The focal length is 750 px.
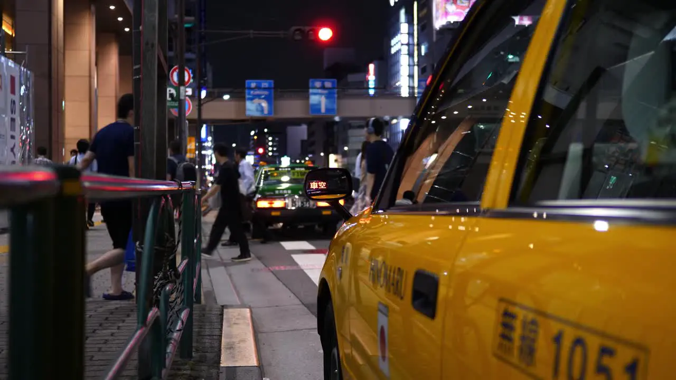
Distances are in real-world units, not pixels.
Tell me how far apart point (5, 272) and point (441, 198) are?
1.49 m

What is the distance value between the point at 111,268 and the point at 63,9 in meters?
28.4

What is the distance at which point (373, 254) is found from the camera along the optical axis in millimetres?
2516

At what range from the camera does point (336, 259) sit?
333 centimetres

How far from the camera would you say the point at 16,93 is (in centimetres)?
1134

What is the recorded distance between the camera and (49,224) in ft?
3.82

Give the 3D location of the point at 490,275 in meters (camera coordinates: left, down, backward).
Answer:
(-0.30, 0.17, -1.45)

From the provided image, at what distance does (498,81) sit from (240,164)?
41.6ft

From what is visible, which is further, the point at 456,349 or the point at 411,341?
the point at 411,341

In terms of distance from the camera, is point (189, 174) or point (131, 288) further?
point (189, 174)

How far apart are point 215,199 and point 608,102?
1030cm

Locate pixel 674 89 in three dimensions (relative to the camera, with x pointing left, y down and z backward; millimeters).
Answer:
(-733, -220, -1633)

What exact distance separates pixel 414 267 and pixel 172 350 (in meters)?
1.82

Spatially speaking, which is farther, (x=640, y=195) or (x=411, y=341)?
(x=411, y=341)

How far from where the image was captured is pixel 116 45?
3653 centimetres

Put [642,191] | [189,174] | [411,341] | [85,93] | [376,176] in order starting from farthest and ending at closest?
[85,93] > [189,174] > [376,176] > [411,341] > [642,191]

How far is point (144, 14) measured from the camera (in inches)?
220

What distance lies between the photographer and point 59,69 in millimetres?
24812

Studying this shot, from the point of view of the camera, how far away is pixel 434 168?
2645mm

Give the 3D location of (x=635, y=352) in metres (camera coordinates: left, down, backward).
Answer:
(-0.40, 0.22, -1.01)

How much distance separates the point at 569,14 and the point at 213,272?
906 centimetres

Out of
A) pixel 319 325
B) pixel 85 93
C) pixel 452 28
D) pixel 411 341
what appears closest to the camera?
pixel 411 341

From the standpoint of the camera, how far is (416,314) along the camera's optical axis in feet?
6.08
